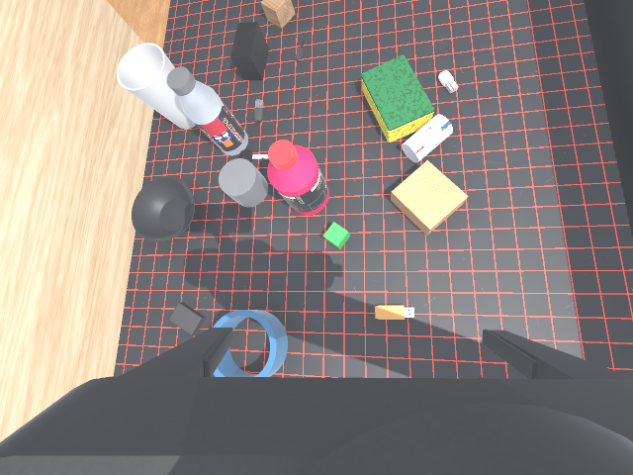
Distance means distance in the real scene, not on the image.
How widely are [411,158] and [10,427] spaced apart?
0.873 metres

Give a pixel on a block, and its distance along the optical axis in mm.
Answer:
[336,236], 424 mm

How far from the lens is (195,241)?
0.493 meters

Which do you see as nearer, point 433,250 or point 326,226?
point 433,250

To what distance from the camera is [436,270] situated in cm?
41.2

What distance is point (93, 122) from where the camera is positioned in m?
0.806

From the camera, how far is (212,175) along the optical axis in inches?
20.22

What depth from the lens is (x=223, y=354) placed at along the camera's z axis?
12.3 cm

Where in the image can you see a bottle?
[297,177]

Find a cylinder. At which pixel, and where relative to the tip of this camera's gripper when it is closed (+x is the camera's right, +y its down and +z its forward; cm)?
(243, 182), offset (-11.8, -11.8, 30.1)

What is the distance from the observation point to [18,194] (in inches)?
25.00

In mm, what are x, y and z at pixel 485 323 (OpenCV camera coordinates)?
(204, 103, 388)

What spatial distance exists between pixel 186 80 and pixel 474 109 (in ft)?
1.251

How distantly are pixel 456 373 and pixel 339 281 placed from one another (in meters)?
0.178

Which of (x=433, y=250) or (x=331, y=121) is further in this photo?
(x=331, y=121)

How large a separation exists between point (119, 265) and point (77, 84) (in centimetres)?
45.6

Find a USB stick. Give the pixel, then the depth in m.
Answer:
(393, 312), 0.404 m

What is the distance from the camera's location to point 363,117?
0.483 metres

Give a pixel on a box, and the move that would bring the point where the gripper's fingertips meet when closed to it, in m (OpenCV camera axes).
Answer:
[427,197], offset (0.121, -0.093, 0.262)

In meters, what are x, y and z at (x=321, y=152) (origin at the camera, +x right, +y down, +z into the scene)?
(0.008, -0.127, 0.483)

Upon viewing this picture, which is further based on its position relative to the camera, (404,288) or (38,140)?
(38,140)

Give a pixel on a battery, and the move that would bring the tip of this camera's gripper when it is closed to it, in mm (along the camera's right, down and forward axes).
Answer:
(427, 138), offset (128, -173, 281)

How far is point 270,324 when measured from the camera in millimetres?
396
